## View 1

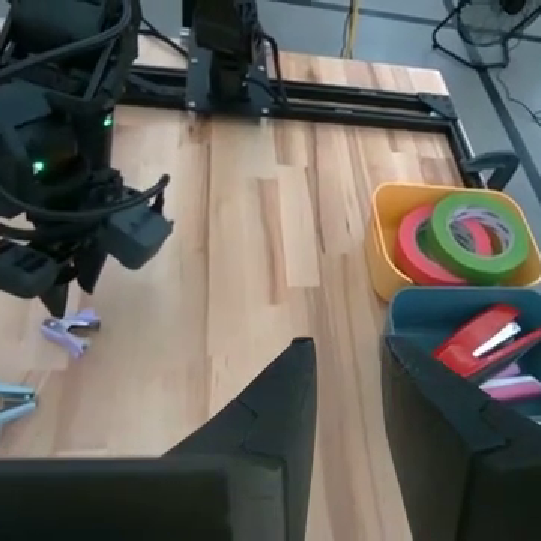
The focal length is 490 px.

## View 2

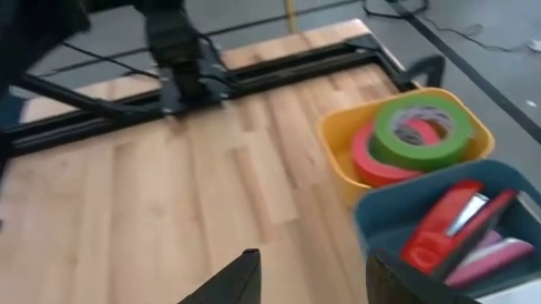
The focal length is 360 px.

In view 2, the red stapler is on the right.
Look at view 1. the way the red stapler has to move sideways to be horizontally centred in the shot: left.
